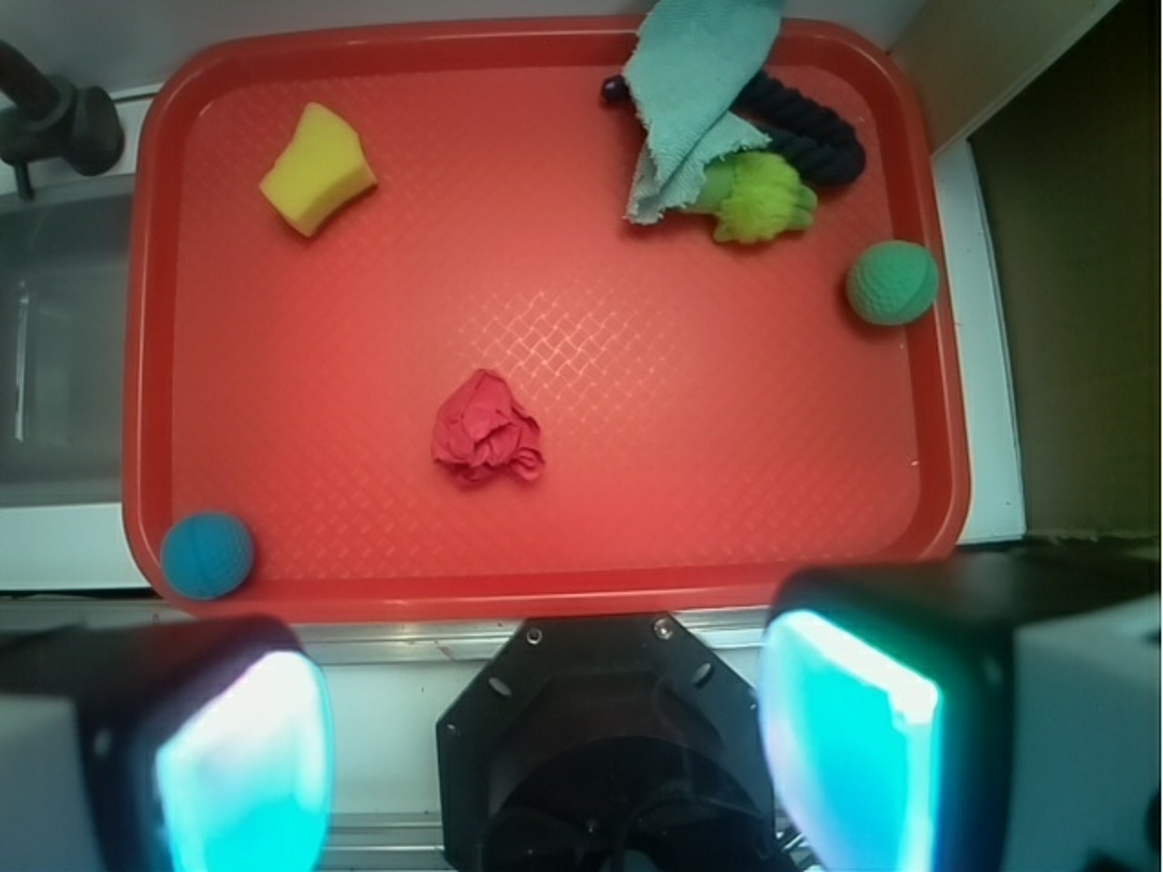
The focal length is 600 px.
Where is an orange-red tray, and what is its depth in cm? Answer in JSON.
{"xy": [328, 493], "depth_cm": 29.1}
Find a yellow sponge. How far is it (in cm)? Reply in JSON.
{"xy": [317, 169], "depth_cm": 27.5}
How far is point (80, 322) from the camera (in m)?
0.297
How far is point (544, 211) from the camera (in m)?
0.304
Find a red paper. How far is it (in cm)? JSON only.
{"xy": [484, 429], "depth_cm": 25.4}
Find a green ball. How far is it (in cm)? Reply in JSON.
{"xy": [893, 282], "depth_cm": 27.8}
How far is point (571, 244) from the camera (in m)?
0.303
